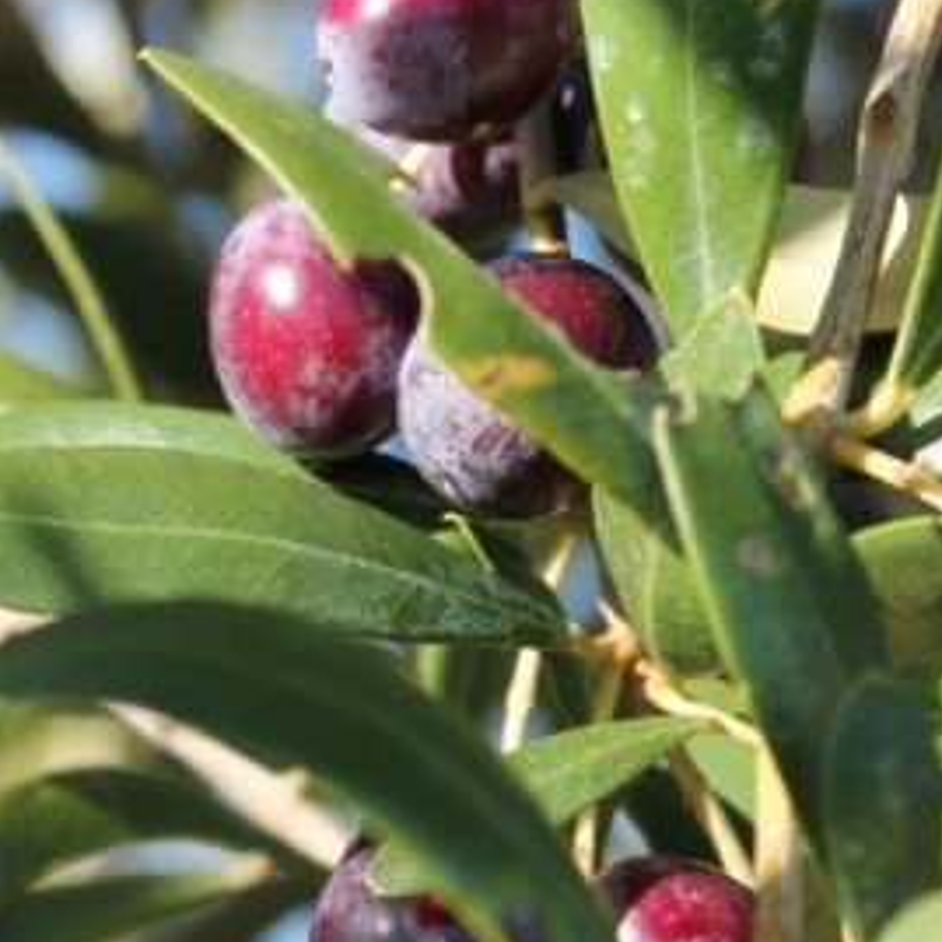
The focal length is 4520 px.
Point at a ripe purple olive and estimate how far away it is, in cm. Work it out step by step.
Location: (306, 334)
Endpoints: (257, 208), (355, 449)
Span in pixels = sqrt((355 - 257)**2 + (449 - 208)**2) = 260 px
Actual span ~ 2.0 cm
Depth = focal length * actual span / span in pixels = 4520 * 2.0 / 260 = 34.8 cm
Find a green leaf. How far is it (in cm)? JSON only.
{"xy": [397, 796], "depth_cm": 29.1}
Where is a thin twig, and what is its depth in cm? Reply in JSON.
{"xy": [901, 113], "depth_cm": 33.3}
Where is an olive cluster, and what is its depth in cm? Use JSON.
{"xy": [463, 110], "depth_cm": 35.7}
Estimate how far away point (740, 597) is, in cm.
29.9
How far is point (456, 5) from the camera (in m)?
0.352
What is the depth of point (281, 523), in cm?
34.7
